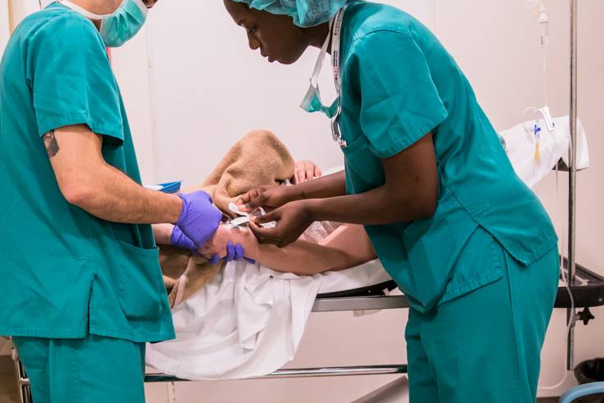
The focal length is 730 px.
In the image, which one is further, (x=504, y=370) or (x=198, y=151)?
(x=198, y=151)

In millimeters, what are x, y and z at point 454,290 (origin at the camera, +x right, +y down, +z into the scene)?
(278, 165, 1368)

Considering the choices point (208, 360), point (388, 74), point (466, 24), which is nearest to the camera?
point (388, 74)

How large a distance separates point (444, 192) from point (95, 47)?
0.68 metres

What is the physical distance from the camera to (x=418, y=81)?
4.18ft

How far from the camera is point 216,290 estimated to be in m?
1.68

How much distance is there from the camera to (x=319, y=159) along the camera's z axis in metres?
2.50

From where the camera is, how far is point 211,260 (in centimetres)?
164

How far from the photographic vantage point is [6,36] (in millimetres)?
2082

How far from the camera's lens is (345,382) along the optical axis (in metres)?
2.60

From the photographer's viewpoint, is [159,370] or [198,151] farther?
[198,151]

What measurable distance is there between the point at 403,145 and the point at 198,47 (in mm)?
1326

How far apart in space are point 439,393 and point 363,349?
1.17 meters

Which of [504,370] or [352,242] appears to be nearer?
[504,370]

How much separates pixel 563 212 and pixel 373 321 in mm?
735

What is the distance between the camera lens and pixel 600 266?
259 cm

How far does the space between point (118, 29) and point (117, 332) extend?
0.58 meters

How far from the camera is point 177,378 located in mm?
1629

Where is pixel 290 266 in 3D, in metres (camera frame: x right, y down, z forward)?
(-0.03, 0.15, 1.67)

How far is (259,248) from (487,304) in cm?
54

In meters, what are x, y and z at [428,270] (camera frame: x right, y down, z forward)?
(0.24, 0.13, 1.39)

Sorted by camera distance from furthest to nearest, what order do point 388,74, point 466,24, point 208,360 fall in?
1. point 466,24
2. point 208,360
3. point 388,74

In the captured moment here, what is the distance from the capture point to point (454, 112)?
135cm
